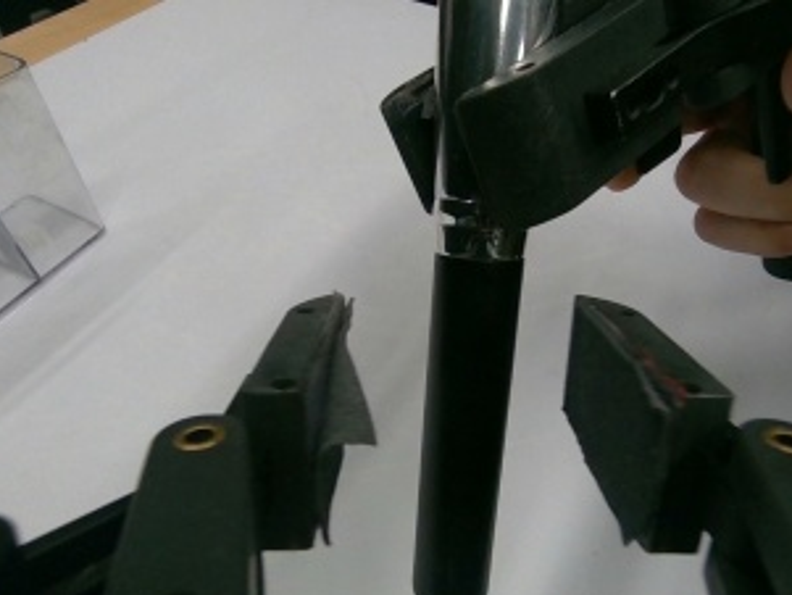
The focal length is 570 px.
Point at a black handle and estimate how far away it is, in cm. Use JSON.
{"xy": [477, 285], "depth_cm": 9.7}
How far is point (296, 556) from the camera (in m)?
0.190
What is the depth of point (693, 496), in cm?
7.5
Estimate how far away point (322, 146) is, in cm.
33.9
